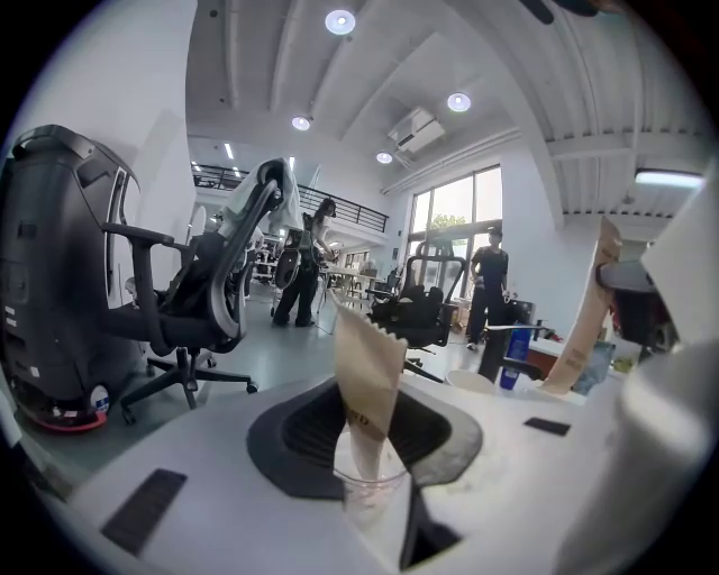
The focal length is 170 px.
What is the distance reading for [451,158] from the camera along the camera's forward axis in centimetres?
379.3

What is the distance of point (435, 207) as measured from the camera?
5035 millimetres

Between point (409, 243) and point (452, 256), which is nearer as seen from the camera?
point (452, 256)

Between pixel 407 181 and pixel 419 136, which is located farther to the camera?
pixel 407 181

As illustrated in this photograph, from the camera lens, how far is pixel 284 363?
3.728 feet

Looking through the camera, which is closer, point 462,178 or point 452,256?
point 452,256

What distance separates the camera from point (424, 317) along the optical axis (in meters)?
1.069

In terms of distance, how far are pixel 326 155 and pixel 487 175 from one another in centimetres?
529.2

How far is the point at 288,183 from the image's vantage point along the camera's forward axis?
2.204 ft

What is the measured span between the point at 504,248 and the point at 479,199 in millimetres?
1757

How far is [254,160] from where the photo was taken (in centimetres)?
489.0

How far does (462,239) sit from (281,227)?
15.703 ft

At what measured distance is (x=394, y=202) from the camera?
626.2cm

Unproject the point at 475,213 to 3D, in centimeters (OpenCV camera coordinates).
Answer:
(297.7, -196.2, 375.1)

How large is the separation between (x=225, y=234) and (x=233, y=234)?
48 mm

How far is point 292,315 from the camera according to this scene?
7.918ft

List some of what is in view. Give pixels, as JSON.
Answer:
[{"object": "wrapped toothbrush", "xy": [367, 359]}, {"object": "clear cup", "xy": [370, 494]}]

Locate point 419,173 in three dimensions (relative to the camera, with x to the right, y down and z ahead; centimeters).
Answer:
(186.9, -376.9, 475.9)
